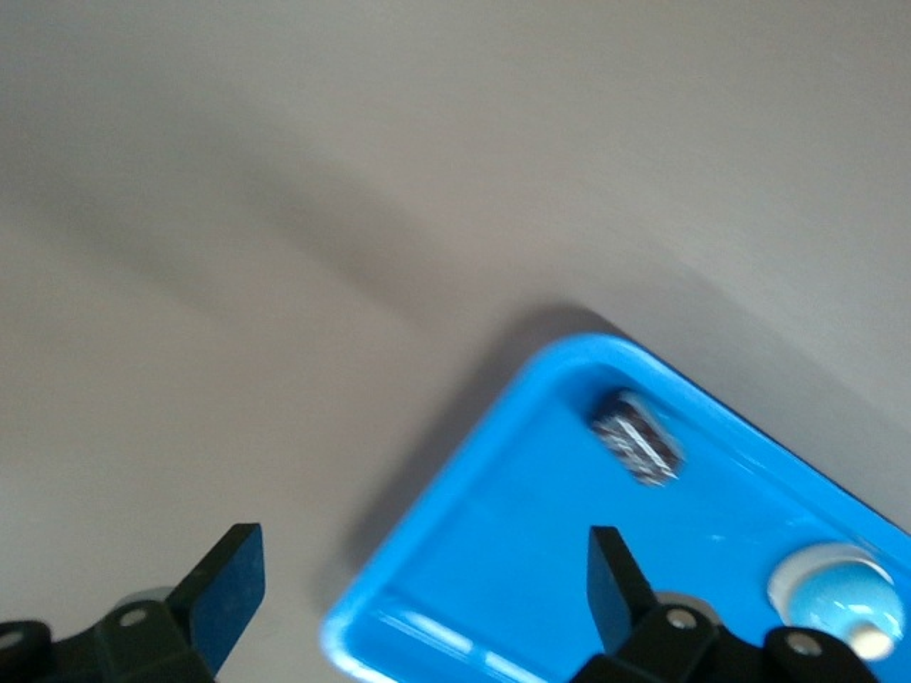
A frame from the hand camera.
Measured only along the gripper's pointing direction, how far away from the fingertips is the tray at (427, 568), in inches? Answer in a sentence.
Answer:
Along where the gripper points, the separation between its tips and the tray at (427, 568) is 6.4 in.
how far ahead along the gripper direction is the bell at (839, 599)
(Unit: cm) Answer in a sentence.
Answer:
Looking down the gripper's axis, the fingertips are behind the bell at (839, 599) by 12.6 cm.
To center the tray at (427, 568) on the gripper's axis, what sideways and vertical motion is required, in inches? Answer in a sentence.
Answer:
The sideways and vertical offset from the gripper's axis to the tray at (427, 568) is 0.4 in left and 3.4 in down.
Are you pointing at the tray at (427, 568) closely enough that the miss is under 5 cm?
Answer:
no
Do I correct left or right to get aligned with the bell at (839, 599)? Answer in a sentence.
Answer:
Relative to my fingers, the bell at (839, 599) is on my right.
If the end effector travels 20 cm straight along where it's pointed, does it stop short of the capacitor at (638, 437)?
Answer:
no
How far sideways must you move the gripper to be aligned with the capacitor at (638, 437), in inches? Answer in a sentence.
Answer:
The side-to-side move that centers the gripper on the capacitor at (638, 437) is 3.8 in right.
